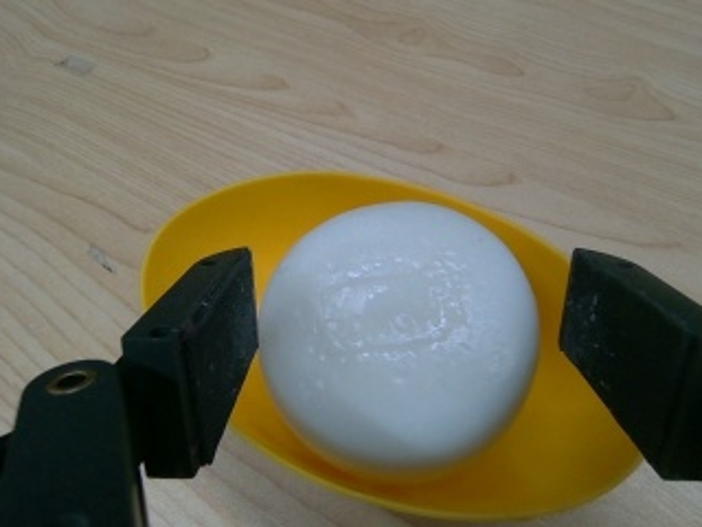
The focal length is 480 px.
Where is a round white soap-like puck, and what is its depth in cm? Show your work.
Pixel: (398, 330)
Edge pixels: (398, 203), (398, 471)
Span in pixels = 471 - 203 = 268 px
Actual span ~ 6.2 cm
Distance = focal length * actual span / span in pixels = 480 * 6.2 / 268 = 11.1 cm
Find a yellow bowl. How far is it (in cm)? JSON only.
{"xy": [562, 455], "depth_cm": 10.1}
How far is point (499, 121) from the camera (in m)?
0.21
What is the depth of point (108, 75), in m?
0.24
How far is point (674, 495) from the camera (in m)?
0.14
